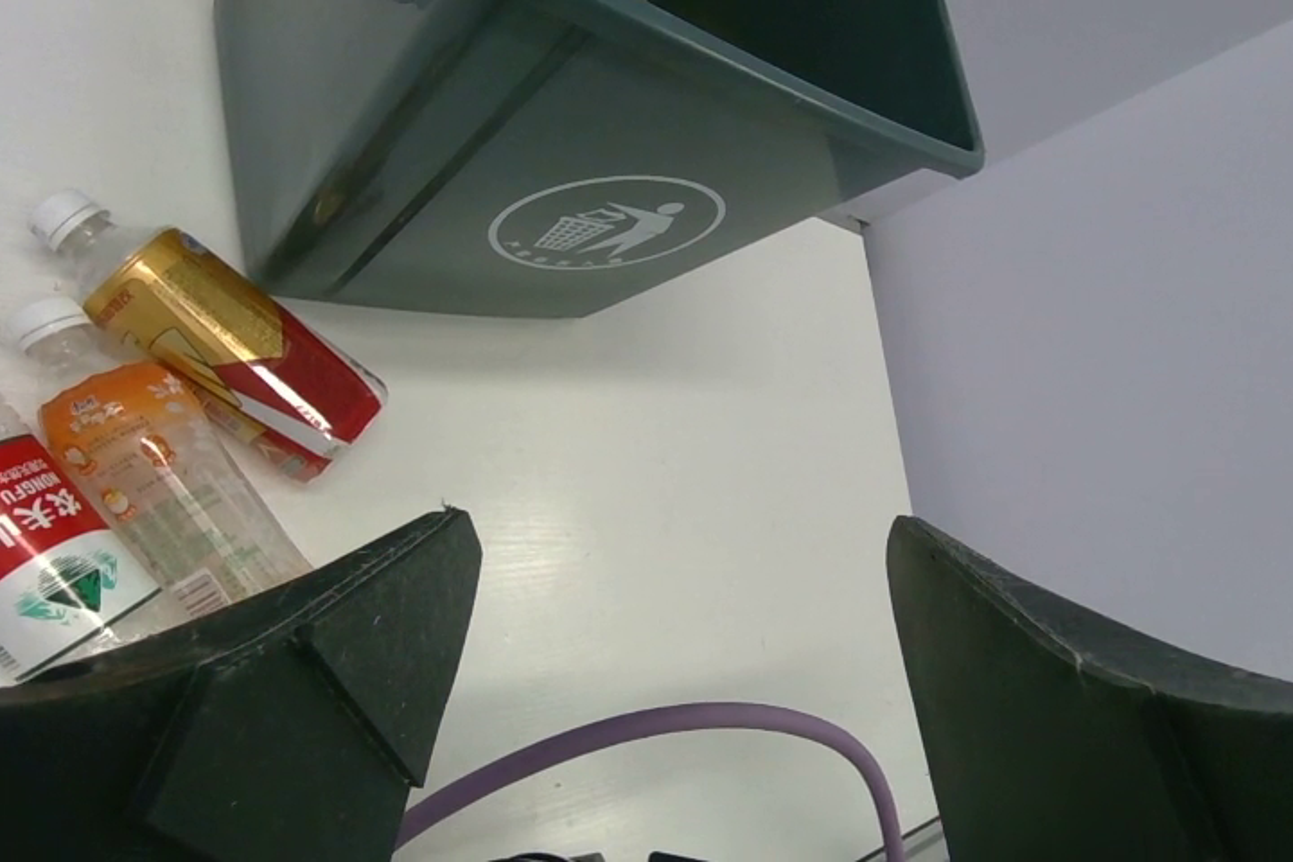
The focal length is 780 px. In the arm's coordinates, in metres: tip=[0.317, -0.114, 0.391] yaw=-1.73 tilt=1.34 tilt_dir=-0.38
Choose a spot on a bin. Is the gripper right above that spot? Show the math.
Bin: at (505, 153)
Spot straight below the gripper: (203, 653)
Gap right in the image ≈ 0.024 m
Gap up in the image ≈ 0.194 m
Image right, in the arm's axes = (cos(yaw), sin(yaw)) = (cos(-1.73), sin(-1.73)) = (-0.159, -0.987)
Image up, in the arm's axes = (-sin(yaw), cos(yaw)) = (0.987, -0.159)
Move = gap right × image right + gap up × image up = 0.024 × (-0.159, -0.987) + 0.194 × (0.987, -0.159) = (0.188, -0.055) m
Target = tip + move = (0.317, -0.114) + (0.188, -0.055) = (0.505, -0.169) m
Length of the move = √(0.188² + (-0.055)²) = 0.196 m
Lined up (within 0.02 m)? 0.196 ≥ 0.02, so no
